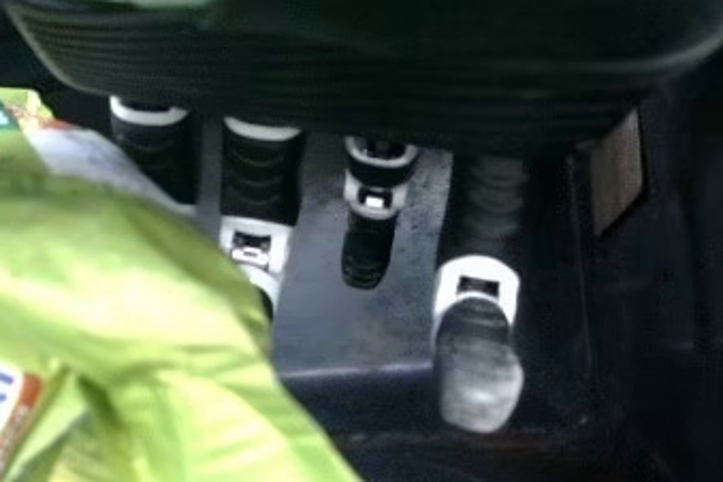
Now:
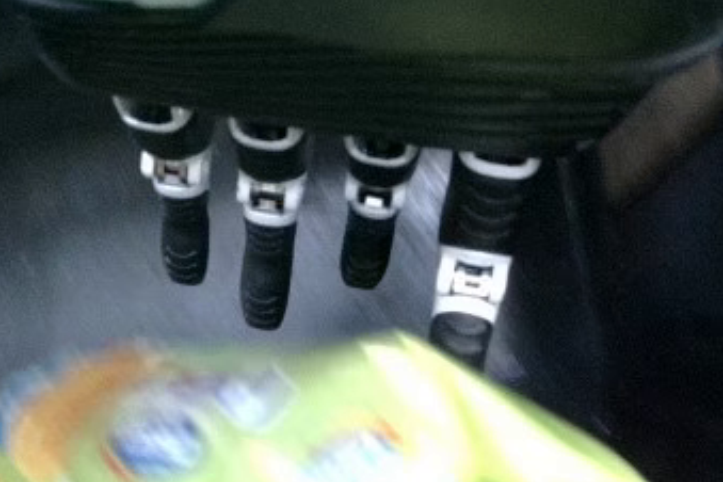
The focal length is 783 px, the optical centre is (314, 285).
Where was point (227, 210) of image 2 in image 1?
hidden
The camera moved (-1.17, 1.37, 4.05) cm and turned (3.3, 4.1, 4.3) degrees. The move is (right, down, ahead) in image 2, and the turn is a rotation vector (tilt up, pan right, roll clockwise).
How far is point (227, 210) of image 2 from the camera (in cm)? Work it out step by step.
Match in image 1: hidden, so can't triangulate
Estimated depth ≈ 33.6 cm
